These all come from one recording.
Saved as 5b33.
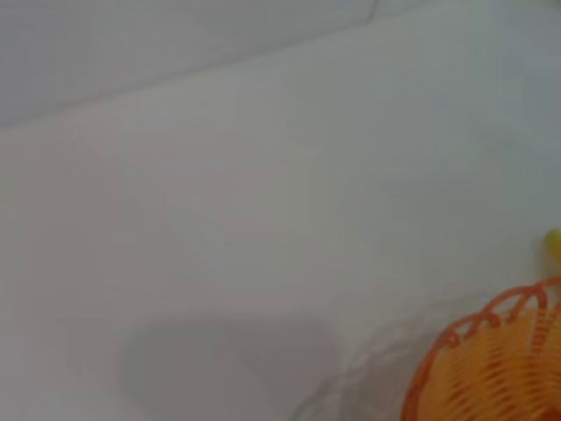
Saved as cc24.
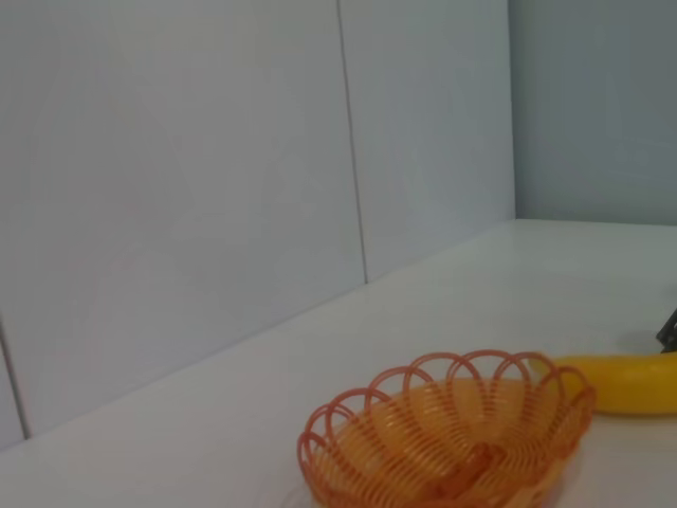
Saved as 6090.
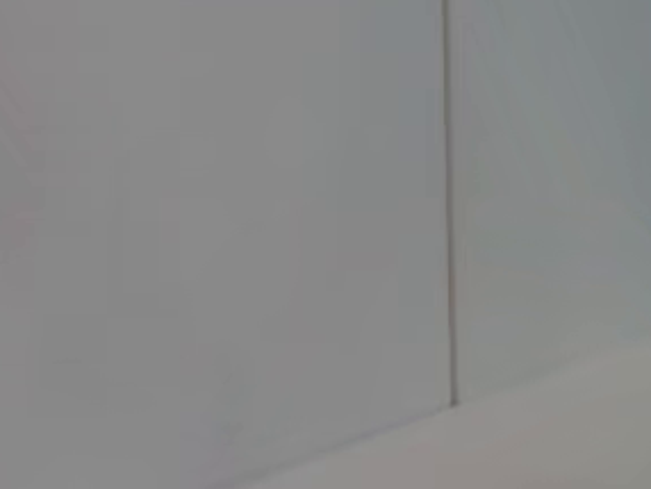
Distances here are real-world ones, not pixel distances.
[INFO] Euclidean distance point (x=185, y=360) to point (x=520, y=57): 27 centimetres
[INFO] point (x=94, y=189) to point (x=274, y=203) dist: 10 centimetres
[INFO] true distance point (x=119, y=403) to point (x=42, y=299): 6 centimetres
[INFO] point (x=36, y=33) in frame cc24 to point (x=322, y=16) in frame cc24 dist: 30 centimetres
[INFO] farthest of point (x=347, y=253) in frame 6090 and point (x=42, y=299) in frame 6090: point (x=347, y=253) in frame 6090
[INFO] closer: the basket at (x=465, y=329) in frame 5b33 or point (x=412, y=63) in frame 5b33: the basket at (x=465, y=329) in frame 5b33
